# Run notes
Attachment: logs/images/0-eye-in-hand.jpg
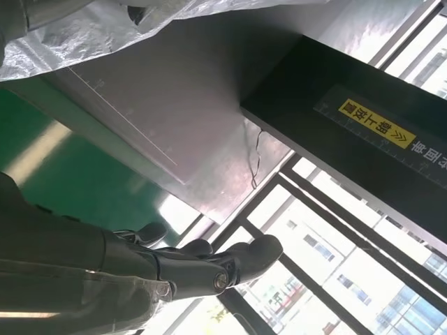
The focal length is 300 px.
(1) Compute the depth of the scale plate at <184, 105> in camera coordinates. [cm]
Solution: 36
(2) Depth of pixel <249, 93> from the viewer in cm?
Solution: 45
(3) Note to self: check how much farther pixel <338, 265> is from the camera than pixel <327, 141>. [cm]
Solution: 216
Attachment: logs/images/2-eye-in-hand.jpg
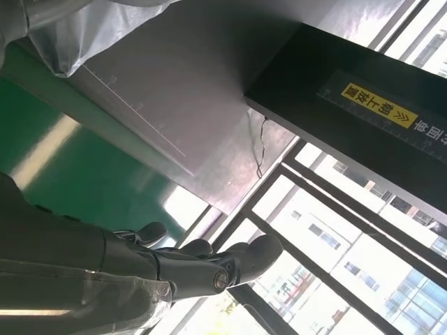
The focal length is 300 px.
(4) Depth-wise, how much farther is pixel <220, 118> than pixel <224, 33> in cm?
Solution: 10
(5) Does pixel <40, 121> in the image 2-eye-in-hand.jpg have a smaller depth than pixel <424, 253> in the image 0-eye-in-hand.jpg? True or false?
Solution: true
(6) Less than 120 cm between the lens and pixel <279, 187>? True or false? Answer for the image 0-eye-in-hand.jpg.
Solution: false
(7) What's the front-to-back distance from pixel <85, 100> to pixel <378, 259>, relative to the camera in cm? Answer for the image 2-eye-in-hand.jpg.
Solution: 225
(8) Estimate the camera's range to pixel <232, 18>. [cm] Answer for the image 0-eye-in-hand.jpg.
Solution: 34
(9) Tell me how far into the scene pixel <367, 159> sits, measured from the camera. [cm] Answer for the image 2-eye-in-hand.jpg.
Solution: 39
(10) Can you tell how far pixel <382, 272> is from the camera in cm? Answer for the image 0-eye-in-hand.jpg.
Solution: 249
